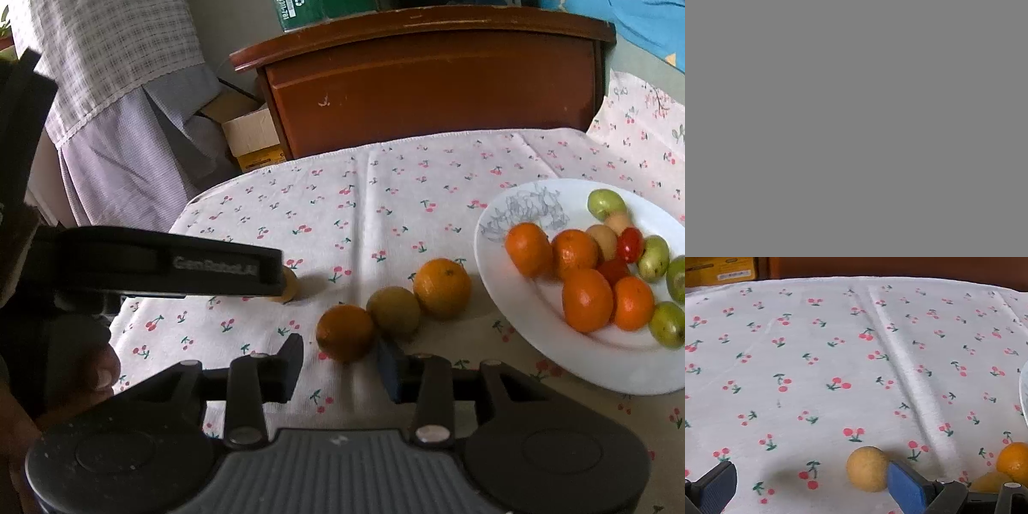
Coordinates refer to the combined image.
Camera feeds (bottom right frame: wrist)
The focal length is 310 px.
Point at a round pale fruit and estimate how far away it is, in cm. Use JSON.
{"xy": [868, 468], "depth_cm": 16.5}
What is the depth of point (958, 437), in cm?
20.2
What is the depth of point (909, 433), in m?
0.203
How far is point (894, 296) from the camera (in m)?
0.317
